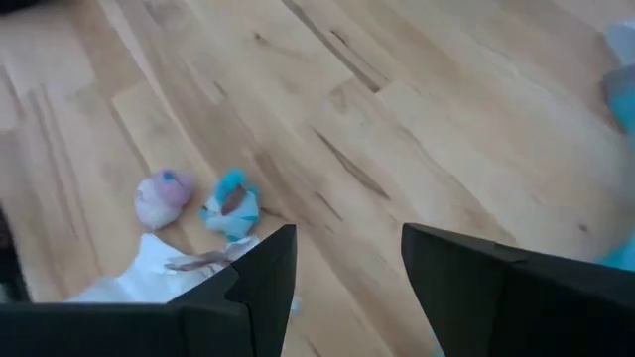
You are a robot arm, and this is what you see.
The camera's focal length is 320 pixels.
- What lateral offset separates the white tissue scrap near (x=151, y=283) from the gripper's fingertips (centimeters)? A rough figure will do.
- Left: 15cm
- In the approach direction, what's the distance between the fingertips and the white tissue scrap near (x=151, y=283) (centimeters)? A rough figure will do.
- 12cm
